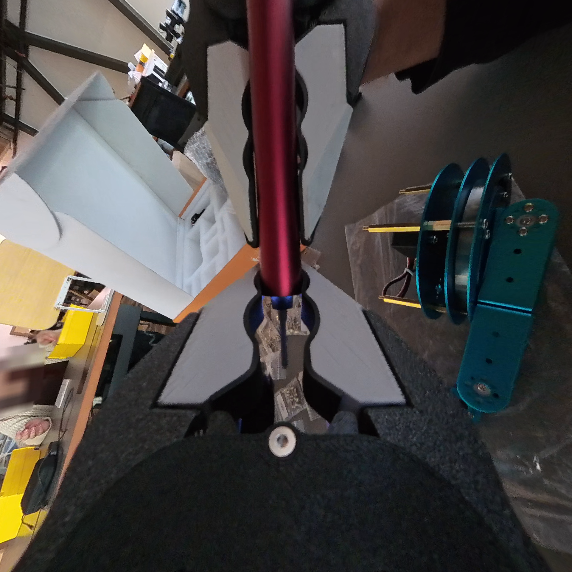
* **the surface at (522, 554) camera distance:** 4.1 cm.
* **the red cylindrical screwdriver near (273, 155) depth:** 10.5 cm.
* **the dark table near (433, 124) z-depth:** 29.9 cm.
